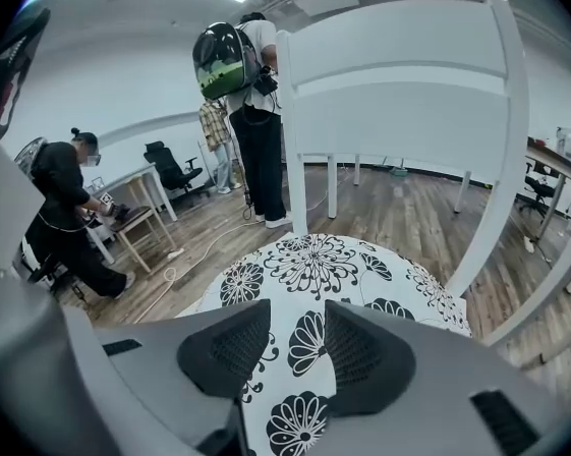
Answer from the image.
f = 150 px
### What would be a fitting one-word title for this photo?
Workspace

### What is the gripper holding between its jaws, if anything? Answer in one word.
Nothing

### Tell me how far it is between the cushion at (320,260) and the spot at pixel (313,240). Report lengths in mm. A rough figure will do. Just the number.
54

### The spot at pixel (227,240) and the spot at pixel (163,311): distance (mm)? A rough figure will do. Just the number.
657

### i need the depth for the spot at pixel (255,92)
Report lengths in mm. A rough figure will do. Just the number.
696

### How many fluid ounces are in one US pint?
There are 16 US fluid ounces in one US pint.

### Depth estimate for the cushion at (320,260), please. Report lengths in mm. A rough figure will do. Just the number.
252

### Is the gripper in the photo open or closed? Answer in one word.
Open

